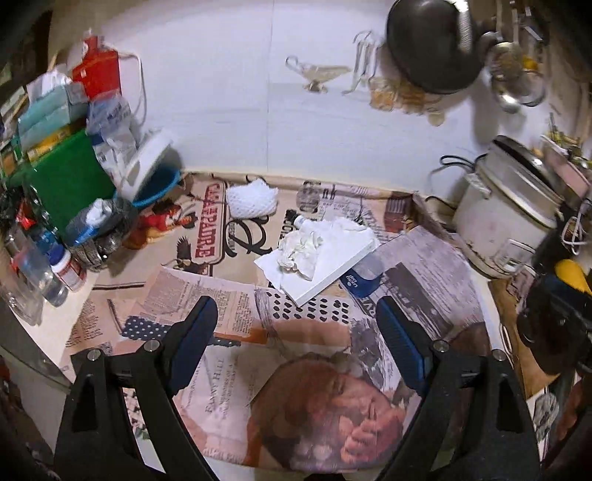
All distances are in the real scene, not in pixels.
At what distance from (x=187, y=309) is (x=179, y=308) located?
0.013m

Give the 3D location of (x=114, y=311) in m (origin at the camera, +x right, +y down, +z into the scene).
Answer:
(-0.310, 0.125, 0.280)

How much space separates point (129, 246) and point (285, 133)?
41.9cm

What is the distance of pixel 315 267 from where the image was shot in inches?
12.52

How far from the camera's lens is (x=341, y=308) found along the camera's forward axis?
334 millimetres

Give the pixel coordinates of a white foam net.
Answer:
[252, 200]

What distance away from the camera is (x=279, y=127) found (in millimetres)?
454

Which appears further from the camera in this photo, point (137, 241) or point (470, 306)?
point (137, 241)

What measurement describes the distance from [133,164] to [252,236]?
0.284 meters

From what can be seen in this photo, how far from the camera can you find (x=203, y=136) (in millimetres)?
473

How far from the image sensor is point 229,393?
22.9 centimetres

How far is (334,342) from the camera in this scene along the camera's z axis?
29.4 centimetres

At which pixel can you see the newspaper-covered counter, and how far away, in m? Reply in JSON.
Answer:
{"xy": [237, 355], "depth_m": 0.269}

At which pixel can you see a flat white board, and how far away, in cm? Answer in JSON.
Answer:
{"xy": [333, 272], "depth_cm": 32.3}

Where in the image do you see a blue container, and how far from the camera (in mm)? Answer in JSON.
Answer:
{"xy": [361, 283], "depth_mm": 336}

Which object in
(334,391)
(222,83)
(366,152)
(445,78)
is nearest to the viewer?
(334,391)

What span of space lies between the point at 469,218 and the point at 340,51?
17.33 inches

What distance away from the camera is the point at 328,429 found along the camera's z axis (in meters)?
0.204

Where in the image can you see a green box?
(70, 185)

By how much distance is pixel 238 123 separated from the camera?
0.450 meters

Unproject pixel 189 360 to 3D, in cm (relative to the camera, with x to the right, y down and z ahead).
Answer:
(-4.4, 5.0, 7.6)

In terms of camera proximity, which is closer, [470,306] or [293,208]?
[470,306]

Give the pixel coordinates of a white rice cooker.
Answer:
[507,218]
